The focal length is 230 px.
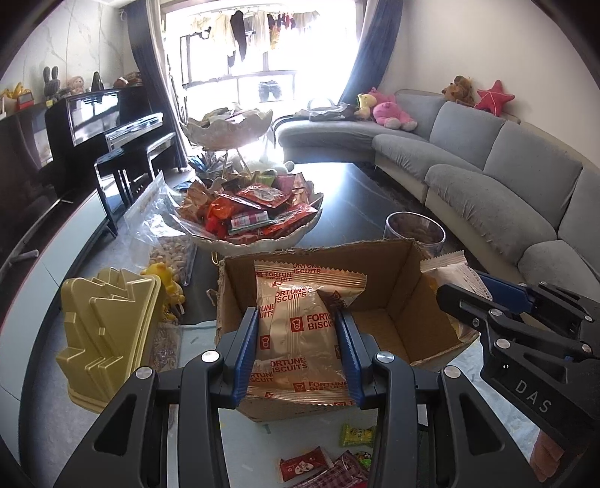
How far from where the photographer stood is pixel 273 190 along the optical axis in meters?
0.462

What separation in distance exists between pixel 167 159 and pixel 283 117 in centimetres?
126.3

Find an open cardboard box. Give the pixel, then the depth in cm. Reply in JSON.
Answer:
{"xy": [405, 278], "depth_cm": 28.8}

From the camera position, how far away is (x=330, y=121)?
1.714 meters

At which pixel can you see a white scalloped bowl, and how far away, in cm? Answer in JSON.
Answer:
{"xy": [260, 244], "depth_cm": 33.1}

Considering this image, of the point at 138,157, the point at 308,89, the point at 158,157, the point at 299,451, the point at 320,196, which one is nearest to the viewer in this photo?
the point at 299,451

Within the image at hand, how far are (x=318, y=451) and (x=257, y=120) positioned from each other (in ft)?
1.678

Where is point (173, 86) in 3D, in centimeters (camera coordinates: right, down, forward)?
(-191.0, -261.5, 247.3)

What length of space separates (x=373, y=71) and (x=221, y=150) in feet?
8.448

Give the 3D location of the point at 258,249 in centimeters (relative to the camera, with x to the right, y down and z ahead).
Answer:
(-5.6, -0.9, 33.4)

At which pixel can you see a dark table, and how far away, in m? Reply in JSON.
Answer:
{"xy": [356, 195], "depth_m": 0.693}

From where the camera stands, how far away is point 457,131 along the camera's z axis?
128.2cm

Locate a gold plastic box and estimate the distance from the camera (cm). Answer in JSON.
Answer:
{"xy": [105, 330], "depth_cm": 17.1}

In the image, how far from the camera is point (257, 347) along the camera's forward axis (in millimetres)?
98

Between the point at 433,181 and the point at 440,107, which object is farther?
the point at 440,107

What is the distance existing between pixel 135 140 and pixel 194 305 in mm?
1954

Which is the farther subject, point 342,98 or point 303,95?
point 303,95

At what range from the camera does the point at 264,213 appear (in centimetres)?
39.2

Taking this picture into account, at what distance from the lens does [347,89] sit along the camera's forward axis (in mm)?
2001

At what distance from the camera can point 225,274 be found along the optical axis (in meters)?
0.228

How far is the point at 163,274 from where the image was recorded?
1.120ft
